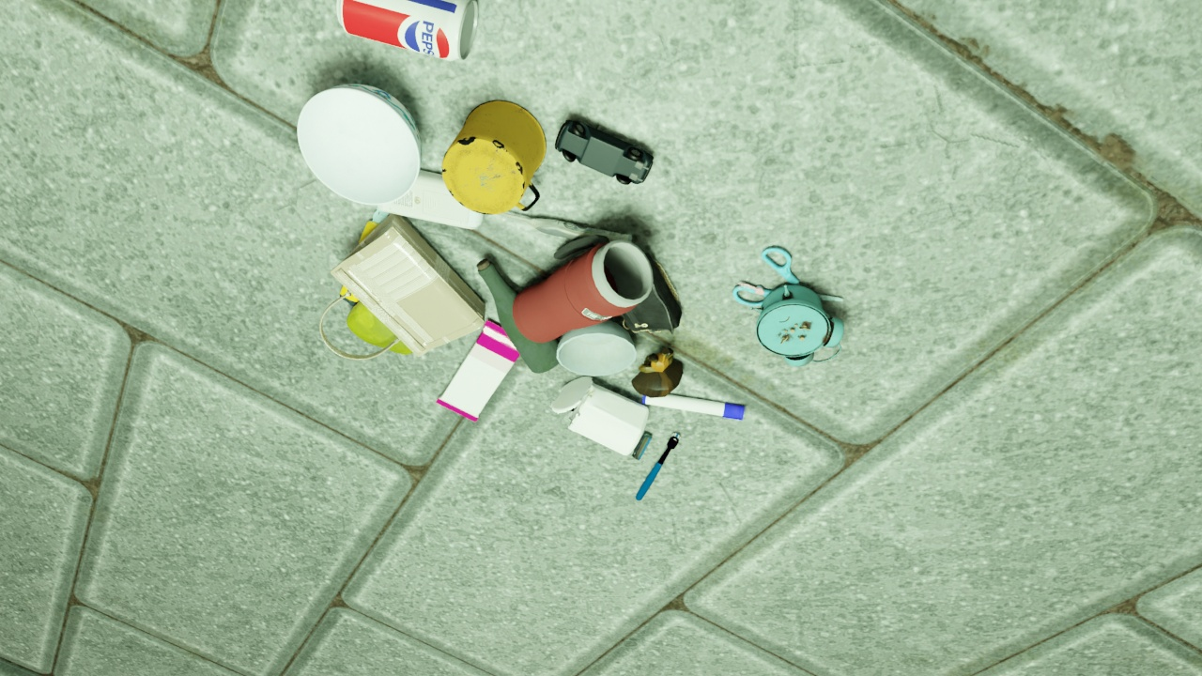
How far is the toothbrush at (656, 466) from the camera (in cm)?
131.4
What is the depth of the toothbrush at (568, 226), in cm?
106.7
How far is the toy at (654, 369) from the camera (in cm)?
115.7
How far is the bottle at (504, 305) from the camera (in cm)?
114.6
